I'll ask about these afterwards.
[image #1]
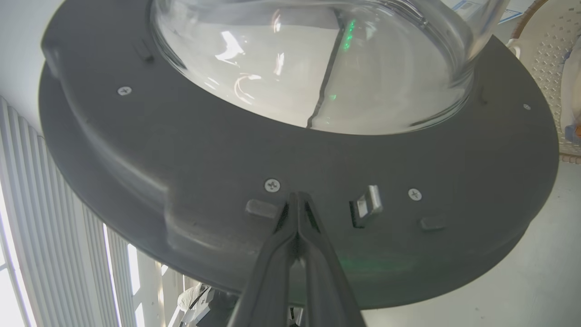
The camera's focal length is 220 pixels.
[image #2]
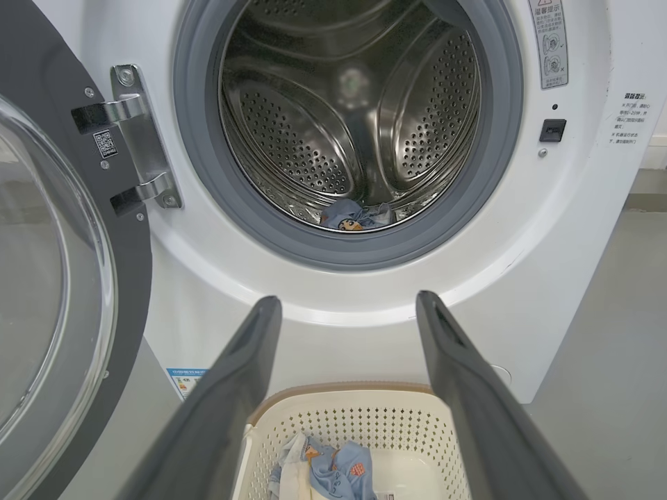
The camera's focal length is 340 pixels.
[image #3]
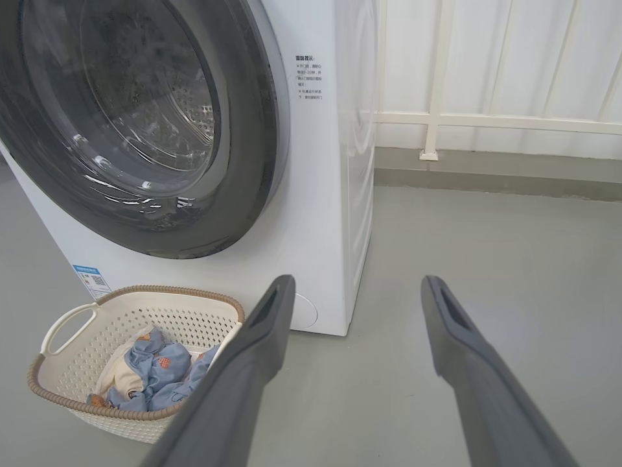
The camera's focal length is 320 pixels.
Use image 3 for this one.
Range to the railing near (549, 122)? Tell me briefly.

I'd say 1004 mm.

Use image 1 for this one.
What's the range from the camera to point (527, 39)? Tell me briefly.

It's about 317 mm away.

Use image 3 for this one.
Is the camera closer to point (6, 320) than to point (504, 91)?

Yes

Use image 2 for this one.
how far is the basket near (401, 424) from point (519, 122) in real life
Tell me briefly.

About 419 mm.

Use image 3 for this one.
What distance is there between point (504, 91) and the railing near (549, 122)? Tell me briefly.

I get 190 mm.

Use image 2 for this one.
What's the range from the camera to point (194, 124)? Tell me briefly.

Point (194, 124) sits about 327 mm away.

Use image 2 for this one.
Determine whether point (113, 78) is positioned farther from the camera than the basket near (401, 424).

No

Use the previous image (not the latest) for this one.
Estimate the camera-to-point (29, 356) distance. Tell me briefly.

I'd say 244 mm.

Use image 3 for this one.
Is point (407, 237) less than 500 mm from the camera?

No

